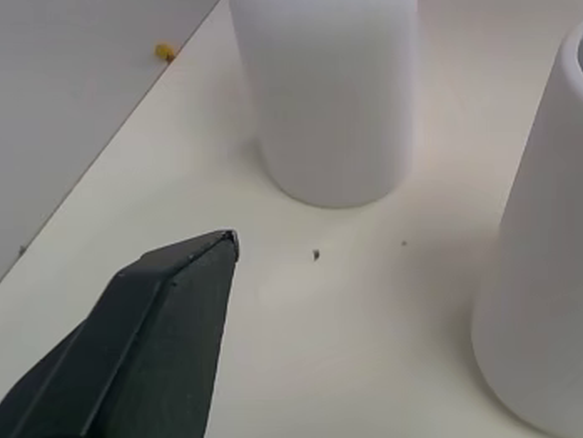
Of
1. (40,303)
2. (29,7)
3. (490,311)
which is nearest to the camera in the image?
(490,311)

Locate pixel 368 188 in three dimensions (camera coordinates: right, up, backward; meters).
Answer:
(0.036, 0.014, -0.303)

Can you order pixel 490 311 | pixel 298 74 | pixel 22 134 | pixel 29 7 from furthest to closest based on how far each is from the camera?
pixel 29 7, pixel 22 134, pixel 298 74, pixel 490 311

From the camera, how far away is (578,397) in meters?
0.202

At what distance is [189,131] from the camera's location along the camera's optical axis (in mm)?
360

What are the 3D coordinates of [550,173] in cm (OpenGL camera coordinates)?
(6.7, 1.2, -16.4)

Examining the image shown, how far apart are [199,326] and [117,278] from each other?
0.013 meters

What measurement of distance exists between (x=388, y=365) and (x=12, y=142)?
9.47 inches

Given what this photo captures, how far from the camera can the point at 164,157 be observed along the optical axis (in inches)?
13.75

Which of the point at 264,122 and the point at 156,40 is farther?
the point at 156,40

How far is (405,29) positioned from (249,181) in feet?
0.369

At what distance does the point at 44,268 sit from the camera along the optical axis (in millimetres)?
314

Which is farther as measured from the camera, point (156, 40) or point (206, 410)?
point (156, 40)

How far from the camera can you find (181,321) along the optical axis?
81mm

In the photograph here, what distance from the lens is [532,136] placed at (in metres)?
0.176

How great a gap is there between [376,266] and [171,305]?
0.214 m

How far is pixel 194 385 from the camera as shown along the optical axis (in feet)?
0.279

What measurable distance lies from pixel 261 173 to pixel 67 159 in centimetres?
10.4

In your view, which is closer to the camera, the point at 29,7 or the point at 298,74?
the point at 298,74

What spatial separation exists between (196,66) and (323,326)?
0.641 ft

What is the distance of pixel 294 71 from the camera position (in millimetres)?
256

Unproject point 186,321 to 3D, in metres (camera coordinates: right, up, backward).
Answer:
(-0.012, -0.012, -0.082)

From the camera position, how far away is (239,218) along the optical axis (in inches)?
12.44
